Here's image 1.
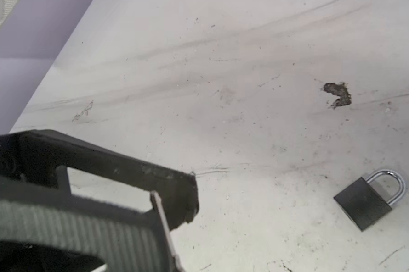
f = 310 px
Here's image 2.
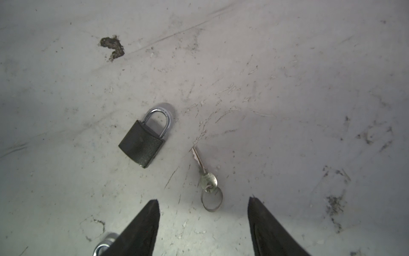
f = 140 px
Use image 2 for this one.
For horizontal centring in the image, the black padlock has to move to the right.
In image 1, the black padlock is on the right.
